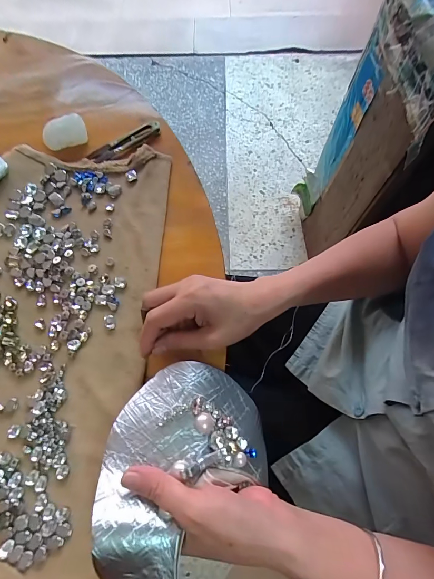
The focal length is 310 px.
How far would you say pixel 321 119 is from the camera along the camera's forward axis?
4.105 feet

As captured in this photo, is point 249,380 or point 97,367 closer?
point 97,367

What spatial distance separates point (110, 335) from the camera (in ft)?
1.072

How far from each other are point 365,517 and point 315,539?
160mm

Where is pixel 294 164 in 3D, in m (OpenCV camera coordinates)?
(0.302, -0.490, 1.232)

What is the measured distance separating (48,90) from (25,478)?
48.3 centimetres

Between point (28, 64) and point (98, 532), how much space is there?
0.581 metres

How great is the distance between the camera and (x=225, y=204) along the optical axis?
120.5 centimetres

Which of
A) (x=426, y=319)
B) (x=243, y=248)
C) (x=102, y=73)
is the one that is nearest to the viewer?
(x=426, y=319)

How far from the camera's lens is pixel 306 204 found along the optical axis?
107.4 cm

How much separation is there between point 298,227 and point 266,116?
1.665 ft

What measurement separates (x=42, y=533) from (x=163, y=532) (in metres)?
0.126

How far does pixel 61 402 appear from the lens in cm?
30.5

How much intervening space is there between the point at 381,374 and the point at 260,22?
1474mm

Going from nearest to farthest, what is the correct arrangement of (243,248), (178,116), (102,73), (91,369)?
(91,369)
(102,73)
(243,248)
(178,116)

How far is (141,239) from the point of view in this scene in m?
0.361

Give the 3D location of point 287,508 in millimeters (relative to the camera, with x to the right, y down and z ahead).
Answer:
(55, 171, 246)

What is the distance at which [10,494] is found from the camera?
11.06 inches

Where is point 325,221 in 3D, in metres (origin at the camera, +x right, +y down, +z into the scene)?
(0.313, -0.197, 0.909)

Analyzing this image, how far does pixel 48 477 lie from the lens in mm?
285

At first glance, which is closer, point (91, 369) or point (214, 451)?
point (214, 451)

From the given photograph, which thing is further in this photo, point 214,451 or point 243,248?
point 243,248

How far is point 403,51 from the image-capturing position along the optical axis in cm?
49.6
